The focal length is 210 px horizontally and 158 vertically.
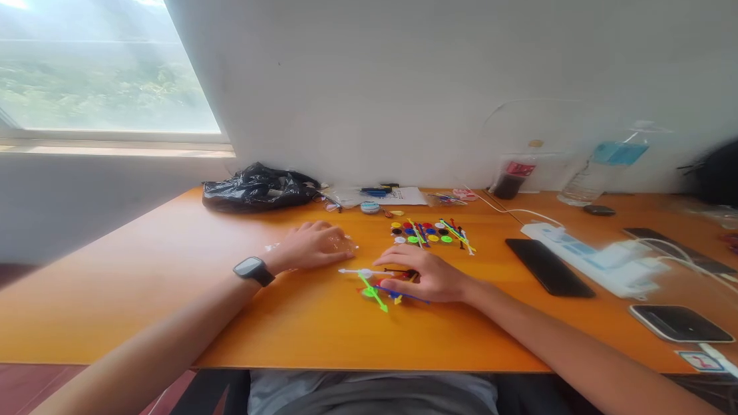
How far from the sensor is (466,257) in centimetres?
44.8

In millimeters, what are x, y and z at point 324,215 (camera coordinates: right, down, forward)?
(-123, 26, 580)

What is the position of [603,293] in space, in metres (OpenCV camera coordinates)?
(0.404, 0.195, 0.386)

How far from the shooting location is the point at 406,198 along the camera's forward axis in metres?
0.660

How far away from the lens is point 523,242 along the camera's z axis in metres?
0.492

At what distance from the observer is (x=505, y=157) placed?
0.657 meters

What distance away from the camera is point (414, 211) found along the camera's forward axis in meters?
0.602

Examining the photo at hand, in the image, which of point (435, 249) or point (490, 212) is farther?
point (490, 212)

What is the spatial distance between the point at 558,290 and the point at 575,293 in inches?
1.06

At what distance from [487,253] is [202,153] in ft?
3.199

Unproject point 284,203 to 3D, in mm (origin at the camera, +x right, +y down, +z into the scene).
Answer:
(-231, -16, 574)

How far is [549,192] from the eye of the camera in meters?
0.740

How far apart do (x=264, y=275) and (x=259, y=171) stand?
1.504 feet

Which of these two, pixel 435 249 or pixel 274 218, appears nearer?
pixel 435 249

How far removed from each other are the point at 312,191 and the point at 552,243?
24.29 inches

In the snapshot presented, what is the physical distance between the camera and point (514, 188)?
666mm

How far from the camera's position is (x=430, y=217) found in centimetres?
58.4

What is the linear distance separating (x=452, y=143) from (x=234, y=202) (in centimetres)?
66.5

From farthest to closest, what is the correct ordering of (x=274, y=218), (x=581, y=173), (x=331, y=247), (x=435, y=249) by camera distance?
(x=581, y=173), (x=274, y=218), (x=435, y=249), (x=331, y=247)

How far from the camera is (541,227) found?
52.7 centimetres

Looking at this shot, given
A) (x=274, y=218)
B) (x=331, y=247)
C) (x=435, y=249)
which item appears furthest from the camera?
(x=274, y=218)

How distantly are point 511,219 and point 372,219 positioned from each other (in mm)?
381
